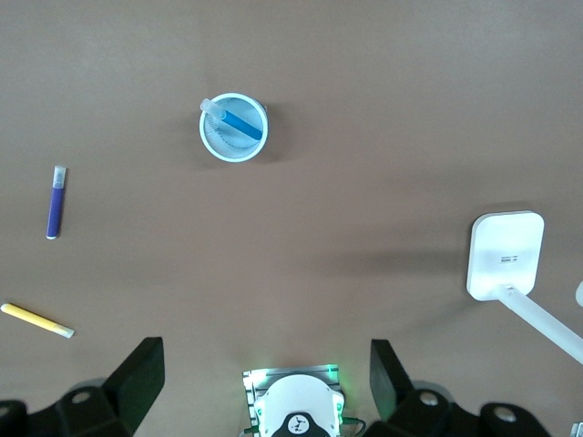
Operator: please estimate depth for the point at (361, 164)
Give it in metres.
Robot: The depth at the point at (361, 164) is 0.582 meters.
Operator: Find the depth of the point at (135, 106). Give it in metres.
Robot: The camera is separated from the point at (135, 106) by 0.548 meters.
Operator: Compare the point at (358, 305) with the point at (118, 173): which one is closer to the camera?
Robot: Comparing the point at (358, 305) and the point at (118, 173), the smaller distance from the camera belongs to the point at (118, 173).
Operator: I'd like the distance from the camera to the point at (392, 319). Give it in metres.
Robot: The point at (392, 319) sits 0.681 meters from the camera.
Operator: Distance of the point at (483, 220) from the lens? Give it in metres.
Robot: From where the picture was taken, the point at (483, 220) is about 0.602 meters away.
